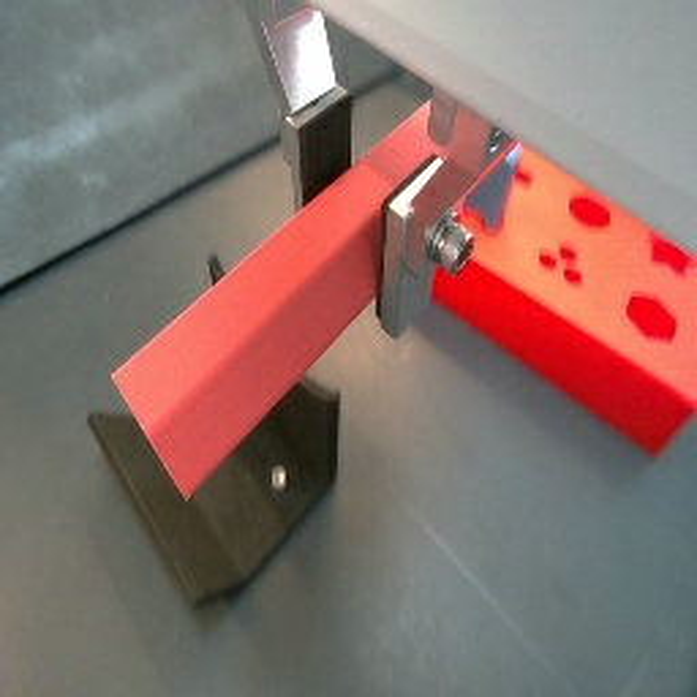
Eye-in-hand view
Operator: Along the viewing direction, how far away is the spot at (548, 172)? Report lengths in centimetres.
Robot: 39.6 cm
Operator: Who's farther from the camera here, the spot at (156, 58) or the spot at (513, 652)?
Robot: the spot at (156, 58)
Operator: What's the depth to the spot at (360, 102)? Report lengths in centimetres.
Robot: 55.4 cm
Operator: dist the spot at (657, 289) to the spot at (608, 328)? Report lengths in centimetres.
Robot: 6.0 cm
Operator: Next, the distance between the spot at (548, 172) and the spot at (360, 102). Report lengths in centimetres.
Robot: 26.0 cm
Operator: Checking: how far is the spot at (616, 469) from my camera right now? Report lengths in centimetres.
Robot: 30.0 cm
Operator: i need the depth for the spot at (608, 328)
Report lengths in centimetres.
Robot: 30.0 cm
